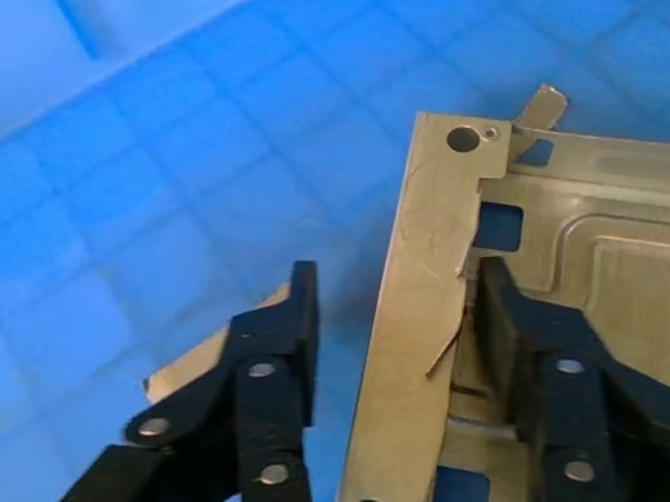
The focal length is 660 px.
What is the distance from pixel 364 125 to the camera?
0.819ft

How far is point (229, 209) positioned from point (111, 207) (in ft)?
0.146

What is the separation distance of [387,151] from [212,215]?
0.222 feet

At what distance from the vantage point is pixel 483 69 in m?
0.256

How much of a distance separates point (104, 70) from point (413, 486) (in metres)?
0.215

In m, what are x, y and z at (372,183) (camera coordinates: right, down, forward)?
(0.014, -0.024, 0.238)

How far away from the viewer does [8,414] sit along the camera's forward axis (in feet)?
0.706

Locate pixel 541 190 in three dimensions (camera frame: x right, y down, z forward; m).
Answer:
(0.063, -0.018, 0.201)

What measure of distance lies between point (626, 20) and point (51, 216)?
0.767ft

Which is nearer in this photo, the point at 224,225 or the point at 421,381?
the point at 421,381

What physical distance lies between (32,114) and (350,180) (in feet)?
0.444

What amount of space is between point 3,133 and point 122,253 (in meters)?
0.083

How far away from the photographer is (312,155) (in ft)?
0.807

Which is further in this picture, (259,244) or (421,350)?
(259,244)

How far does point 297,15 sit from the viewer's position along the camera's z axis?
0.919ft

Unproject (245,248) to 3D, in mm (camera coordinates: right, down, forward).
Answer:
(-31, -1, 231)

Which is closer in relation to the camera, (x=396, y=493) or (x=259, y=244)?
(x=396, y=493)

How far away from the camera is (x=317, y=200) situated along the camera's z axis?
0.237m

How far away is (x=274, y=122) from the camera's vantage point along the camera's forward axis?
0.256 meters

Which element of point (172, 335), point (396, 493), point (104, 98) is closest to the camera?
point (396, 493)

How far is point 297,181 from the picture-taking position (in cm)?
24.2

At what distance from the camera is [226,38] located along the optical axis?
279mm

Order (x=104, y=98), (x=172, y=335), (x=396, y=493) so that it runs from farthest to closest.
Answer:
(x=104, y=98), (x=172, y=335), (x=396, y=493)
